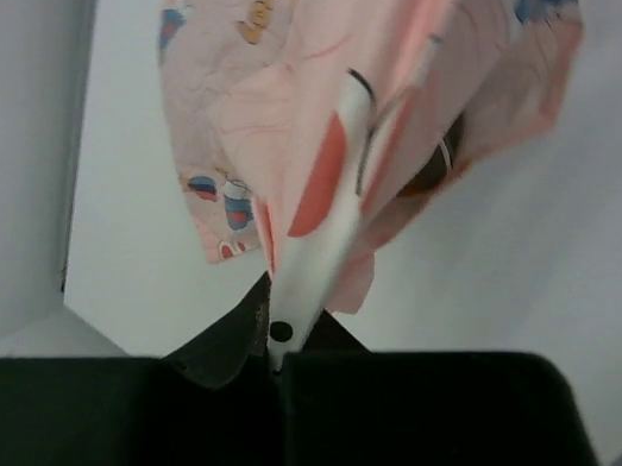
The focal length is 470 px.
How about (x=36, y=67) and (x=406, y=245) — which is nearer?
(x=406, y=245)

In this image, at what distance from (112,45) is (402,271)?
416 mm

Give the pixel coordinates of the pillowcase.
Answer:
(312, 68)

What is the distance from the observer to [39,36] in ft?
1.822

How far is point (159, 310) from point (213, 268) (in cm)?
13.2

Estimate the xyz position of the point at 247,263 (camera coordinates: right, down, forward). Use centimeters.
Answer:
(-7.3, 3.5, 54.1)

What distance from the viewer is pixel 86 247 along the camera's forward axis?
2.199 feet

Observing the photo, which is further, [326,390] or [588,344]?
[588,344]

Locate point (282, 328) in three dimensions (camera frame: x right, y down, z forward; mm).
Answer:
(-6, 19, 94)

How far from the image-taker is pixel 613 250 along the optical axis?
1.201 feet

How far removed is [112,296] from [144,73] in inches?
13.13

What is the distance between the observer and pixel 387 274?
46.4cm

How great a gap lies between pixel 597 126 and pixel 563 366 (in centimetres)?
21.0

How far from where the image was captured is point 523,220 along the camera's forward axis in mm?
390

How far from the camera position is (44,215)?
2.243ft

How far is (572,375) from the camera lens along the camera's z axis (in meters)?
0.411

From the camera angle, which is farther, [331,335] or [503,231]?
[503,231]

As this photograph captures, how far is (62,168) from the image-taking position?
26.43 inches
